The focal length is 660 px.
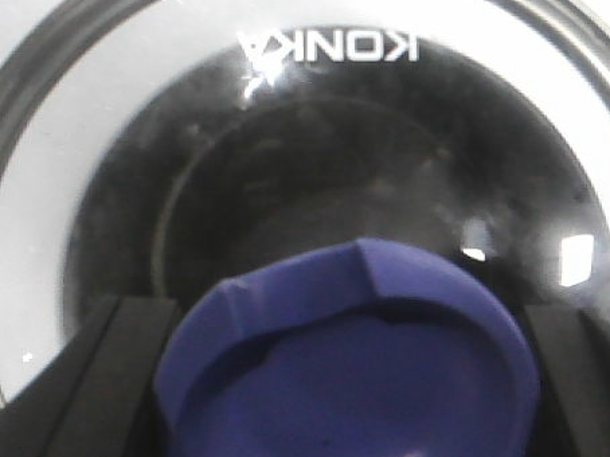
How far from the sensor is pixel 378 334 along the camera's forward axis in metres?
0.09

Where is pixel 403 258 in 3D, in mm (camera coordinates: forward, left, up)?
(89, -13, -4)

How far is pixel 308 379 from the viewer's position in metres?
0.09

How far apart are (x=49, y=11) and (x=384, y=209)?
162mm

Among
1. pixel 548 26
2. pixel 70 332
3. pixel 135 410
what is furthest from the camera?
pixel 70 332

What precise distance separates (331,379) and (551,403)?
0.100 feet

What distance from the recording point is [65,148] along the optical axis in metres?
0.28

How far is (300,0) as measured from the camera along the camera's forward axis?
267mm

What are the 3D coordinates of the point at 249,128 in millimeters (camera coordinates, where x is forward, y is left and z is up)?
(271, 23, 41)

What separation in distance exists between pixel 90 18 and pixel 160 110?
47 mm

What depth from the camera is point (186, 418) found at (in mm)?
92

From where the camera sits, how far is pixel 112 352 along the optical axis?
0.313ft

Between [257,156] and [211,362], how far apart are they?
7.46 inches

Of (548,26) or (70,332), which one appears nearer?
(548,26)

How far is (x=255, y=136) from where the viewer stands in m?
0.27

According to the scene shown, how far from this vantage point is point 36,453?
3.03 inches

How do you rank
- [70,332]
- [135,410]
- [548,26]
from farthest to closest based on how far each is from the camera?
[70,332], [548,26], [135,410]

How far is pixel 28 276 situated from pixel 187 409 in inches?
8.74

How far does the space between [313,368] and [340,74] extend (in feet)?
0.63

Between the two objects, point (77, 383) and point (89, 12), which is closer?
point (77, 383)

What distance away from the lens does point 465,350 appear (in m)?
0.09

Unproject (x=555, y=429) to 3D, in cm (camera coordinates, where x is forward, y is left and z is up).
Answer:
(8.8, -3.3, -2.7)

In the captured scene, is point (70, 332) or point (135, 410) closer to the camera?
point (135, 410)
